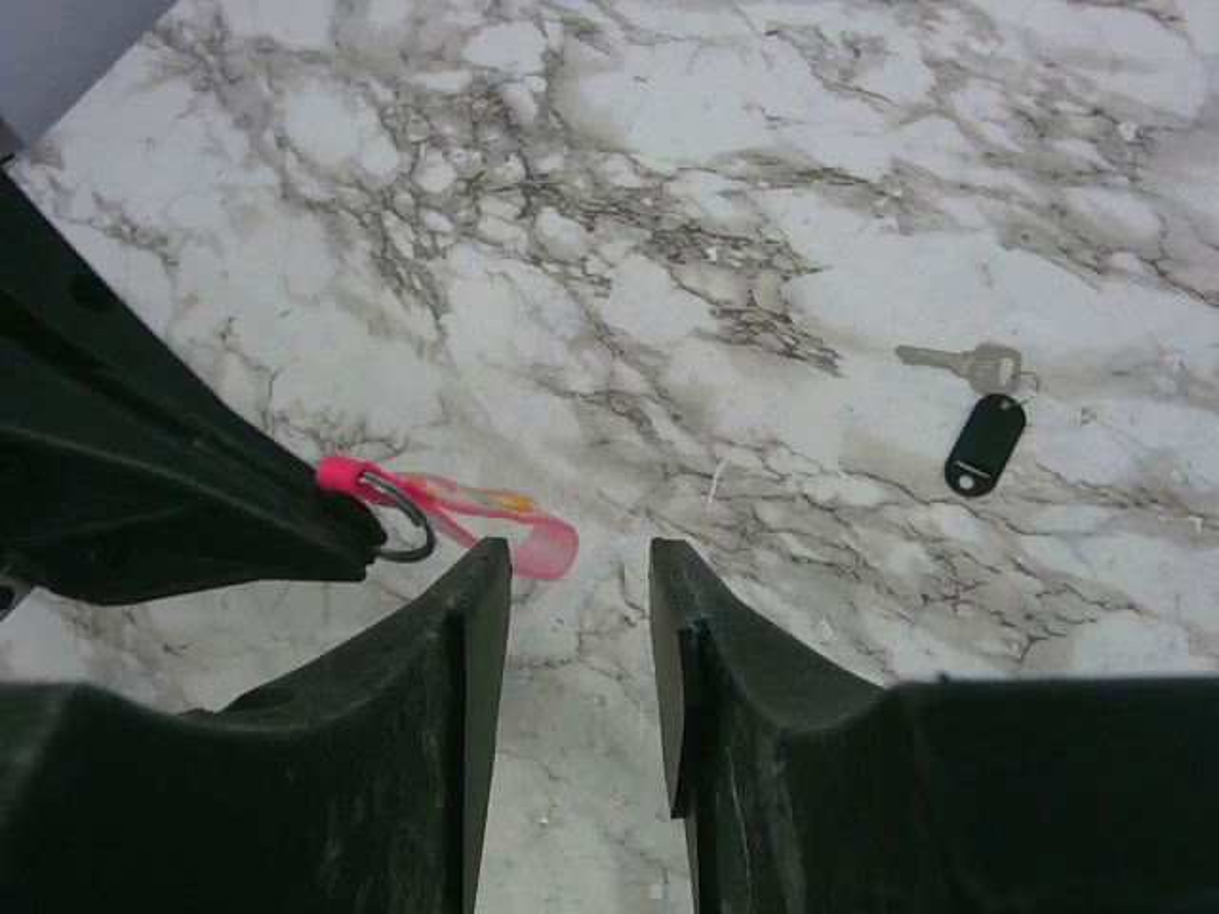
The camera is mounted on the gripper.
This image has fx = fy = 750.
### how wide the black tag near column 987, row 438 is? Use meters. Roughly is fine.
It's about 0.02 m across.

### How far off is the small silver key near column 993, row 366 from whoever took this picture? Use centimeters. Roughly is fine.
33 cm from the camera.

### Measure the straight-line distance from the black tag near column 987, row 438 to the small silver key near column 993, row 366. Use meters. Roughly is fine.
Roughly 0.04 m.

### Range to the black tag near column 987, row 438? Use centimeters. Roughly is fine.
32 cm from the camera.

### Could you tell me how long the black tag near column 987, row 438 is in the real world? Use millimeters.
Looks like 48 mm.

